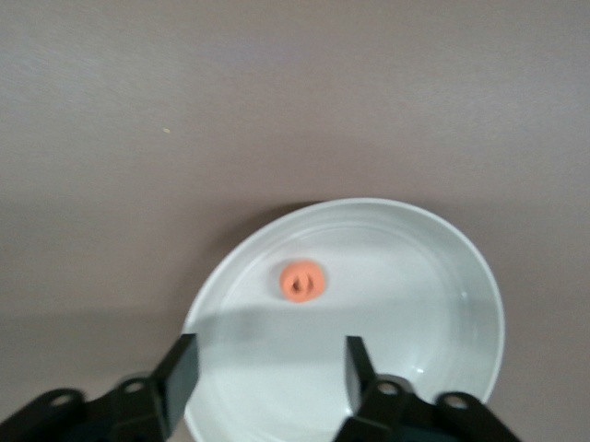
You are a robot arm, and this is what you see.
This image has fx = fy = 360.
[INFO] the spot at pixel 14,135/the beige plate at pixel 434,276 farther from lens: The beige plate at pixel 434,276
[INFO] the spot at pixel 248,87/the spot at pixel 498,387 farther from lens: The spot at pixel 498,387
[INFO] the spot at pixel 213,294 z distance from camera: 192 millimetres
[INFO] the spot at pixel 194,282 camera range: 211 millimetres
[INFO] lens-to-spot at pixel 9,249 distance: 192 millimetres
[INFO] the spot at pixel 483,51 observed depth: 211 millimetres
